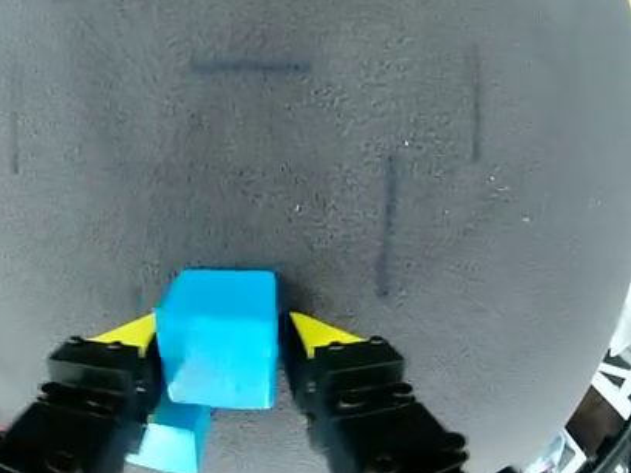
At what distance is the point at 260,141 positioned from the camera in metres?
0.090

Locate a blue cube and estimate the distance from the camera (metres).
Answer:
(217, 326), 0.072 metres

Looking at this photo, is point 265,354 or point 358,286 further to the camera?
point 358,286

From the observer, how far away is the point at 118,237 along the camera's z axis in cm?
9.1

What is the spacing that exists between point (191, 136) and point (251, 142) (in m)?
0.018

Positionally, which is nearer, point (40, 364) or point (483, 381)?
point (40, 364)

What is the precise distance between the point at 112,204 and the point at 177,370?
0.055 meters

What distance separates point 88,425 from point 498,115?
14.6 centimetres

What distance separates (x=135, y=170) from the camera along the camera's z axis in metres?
0.086

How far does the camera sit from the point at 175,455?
0.083 metres

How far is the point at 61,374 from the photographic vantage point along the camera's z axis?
0.177 ft

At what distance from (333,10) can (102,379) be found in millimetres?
117

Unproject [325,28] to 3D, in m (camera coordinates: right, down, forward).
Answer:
(0.006, -0.061, 0.083)

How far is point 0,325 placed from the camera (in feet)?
0.308

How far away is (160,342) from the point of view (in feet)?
0.235

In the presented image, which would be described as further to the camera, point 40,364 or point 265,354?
point 40,364

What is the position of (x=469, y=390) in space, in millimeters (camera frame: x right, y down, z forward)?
(77, 73, 131)

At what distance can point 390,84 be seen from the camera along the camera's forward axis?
0.090 metres
